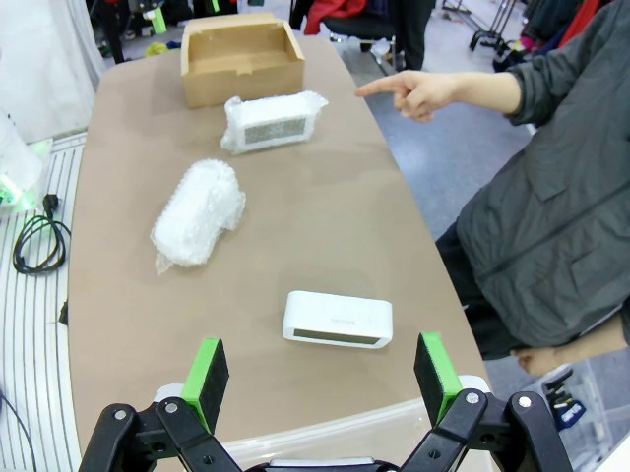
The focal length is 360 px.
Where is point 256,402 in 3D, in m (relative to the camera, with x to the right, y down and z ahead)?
(-0.077, 0.207, 0.430)

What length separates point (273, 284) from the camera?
0.51 m

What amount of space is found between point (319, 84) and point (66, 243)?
65.7cm

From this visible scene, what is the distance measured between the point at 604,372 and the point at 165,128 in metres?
2.25

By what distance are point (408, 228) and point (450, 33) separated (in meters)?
3.12

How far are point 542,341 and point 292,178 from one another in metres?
0.56

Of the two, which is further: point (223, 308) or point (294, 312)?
point (223, 308)

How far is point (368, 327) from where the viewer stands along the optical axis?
0.42 m

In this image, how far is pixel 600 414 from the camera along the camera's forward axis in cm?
120.5

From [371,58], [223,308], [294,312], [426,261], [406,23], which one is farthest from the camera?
[371,58]

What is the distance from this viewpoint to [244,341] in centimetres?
46.9

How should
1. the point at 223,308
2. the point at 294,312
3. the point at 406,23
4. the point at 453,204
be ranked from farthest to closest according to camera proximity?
the point at 406,23
the point at 453,204
the point at 223,308
the point at 294,312

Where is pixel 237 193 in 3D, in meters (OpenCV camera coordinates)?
(-0.115, -0.074, 0.516)

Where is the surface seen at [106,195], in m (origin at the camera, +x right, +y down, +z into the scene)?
(-0.371, -0.085, 0.559)

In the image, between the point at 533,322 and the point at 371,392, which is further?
the point at 533,322

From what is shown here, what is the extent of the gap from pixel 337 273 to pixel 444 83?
34.0 centimetres

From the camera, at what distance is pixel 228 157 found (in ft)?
2.04

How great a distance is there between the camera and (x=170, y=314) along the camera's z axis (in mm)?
475

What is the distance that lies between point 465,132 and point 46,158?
2226 mm

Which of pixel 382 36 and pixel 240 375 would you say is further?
pixel 382 36

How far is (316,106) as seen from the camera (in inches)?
23.49

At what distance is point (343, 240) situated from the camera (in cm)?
56.0

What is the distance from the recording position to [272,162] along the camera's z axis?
0.62 metres
